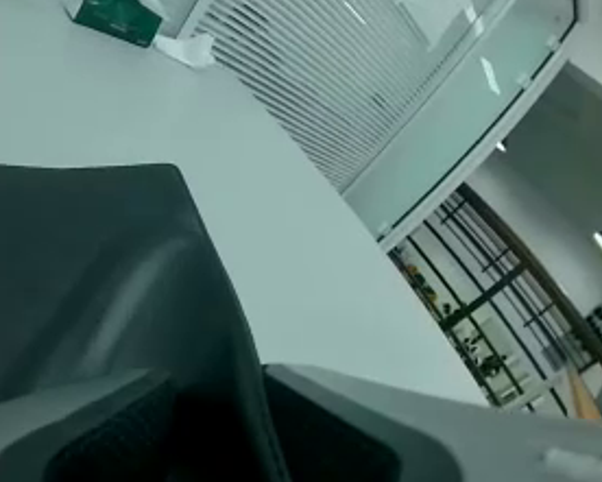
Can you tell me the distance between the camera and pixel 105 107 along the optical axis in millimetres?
269

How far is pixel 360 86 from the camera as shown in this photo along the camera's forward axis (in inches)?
43.96

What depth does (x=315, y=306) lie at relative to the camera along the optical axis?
28.7cm

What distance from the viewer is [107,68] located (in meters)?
0.335

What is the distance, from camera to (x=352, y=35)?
0.928 metres

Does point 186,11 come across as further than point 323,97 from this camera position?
No

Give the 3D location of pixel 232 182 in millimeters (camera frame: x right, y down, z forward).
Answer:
(-72, -62, 342)

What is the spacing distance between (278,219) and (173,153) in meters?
0.131

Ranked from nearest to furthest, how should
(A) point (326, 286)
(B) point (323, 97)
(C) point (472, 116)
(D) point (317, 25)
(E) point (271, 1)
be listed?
(A) point (326, 286) < (E) point (271, 1) < (D) point (317, 25) < (B) point (323, 97) < (C) point (472, 116)

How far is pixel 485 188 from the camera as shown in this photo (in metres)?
4.429

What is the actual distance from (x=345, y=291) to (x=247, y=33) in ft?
2.414

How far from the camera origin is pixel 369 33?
3.139 feet

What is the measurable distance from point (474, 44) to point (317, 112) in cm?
79.8

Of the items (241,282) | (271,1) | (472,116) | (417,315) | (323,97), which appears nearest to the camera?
(241,282)

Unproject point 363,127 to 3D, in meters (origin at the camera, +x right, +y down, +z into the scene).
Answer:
(0.260, -0.444, 1.300)

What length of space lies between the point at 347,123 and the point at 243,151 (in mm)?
905

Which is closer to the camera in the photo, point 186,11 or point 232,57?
point 186,11

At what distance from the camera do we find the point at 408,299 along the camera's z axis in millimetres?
456

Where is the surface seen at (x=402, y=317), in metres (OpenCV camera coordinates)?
(0.121, 0.090, 0.402)

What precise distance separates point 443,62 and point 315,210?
1.197 m

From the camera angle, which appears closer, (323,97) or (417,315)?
(417,315)

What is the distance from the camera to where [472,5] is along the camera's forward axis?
1.085 metres

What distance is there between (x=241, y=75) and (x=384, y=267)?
26.50 inches
